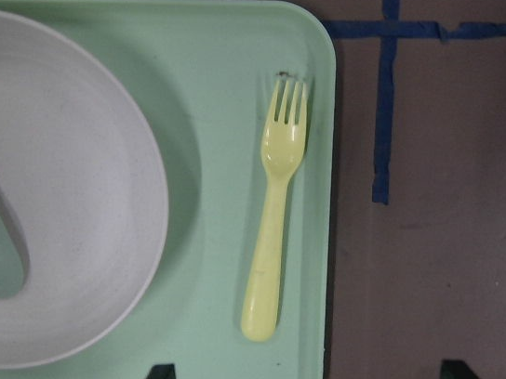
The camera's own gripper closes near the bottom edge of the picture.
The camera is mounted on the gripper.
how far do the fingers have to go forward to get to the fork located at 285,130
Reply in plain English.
Approx. 10.1 cm.
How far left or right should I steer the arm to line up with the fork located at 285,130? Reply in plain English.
It's 0.6 cm left.
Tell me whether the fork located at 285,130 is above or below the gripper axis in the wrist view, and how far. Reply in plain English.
It's 9.9 cm up.
